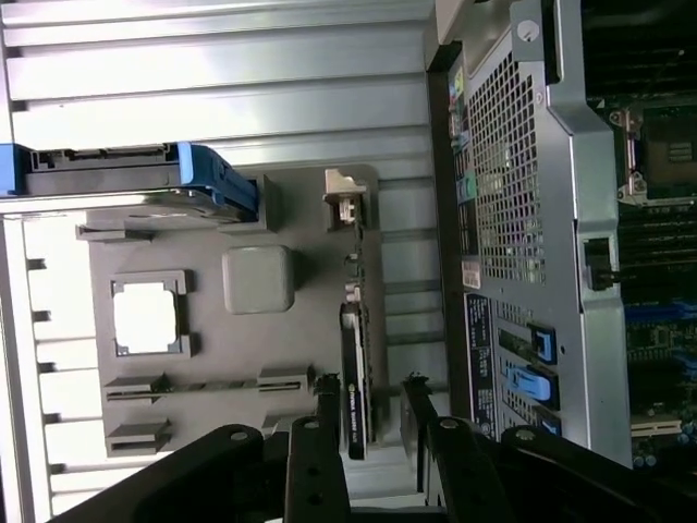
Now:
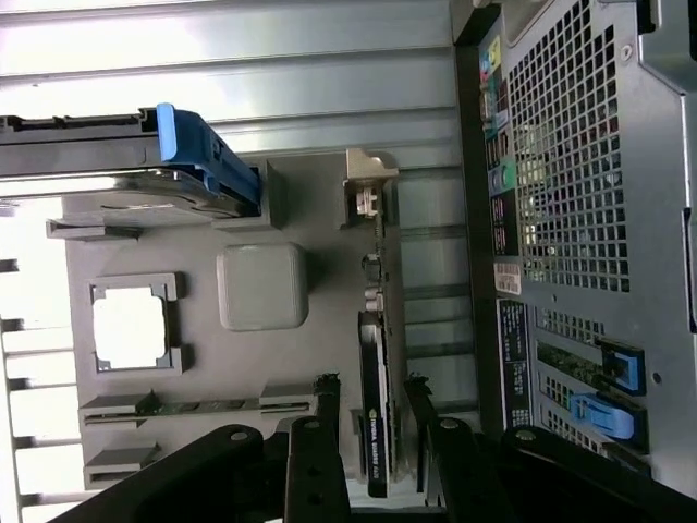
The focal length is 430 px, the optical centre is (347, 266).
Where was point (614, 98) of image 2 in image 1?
[533, 132]
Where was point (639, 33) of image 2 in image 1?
[547, 84]
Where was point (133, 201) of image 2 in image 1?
[154, 211]
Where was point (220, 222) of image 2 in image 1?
[224, 227]
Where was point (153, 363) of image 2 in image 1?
[165, 348]
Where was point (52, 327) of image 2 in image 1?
[76, 317]
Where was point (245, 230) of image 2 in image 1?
[245, 233]
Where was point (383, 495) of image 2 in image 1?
[361, 457]
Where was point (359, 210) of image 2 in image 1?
[341, 217]
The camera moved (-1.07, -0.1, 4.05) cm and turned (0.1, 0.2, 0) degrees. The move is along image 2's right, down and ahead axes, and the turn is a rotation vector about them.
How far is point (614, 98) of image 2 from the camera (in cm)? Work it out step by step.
In image 1: (533, 132)
Lens distortion: small
With the camera's turn undone = (533, 132) rotated by (-0.1, -0.2, 0) degrees = (531, 133)
Parallax in x = 531 − 614 = -83 px
Pixels from centre = 531 − 347 = 184 px
Depth = (focal length × move right − pixels from centre × move ahead) / parallax = (430 × (-1.07) − 184 × 4.05) / (-83) = (-460.1 − 745.2) / (-83) = -1205.3 / (-83) = 14.5 cm
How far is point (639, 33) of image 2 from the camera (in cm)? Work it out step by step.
In image 1: (547, 84)
Lens distortion: small
With the camera's turn undone = (547, 84) rotated by (-0.1, -0.2, 0) degrees = (545, 85)
Parallax in x = 545 − 639 = -94 px
Pixels from centre = 545 − 347 = 198 px
Depth = (focal length × move right − pixels from centre × move ahead) / parallax = (430 × (-1.07) − 198 × 4.05) / (-94) = (-460.1 − 801.9) / (-94) = -1262 / (-94) = 13.4 cm
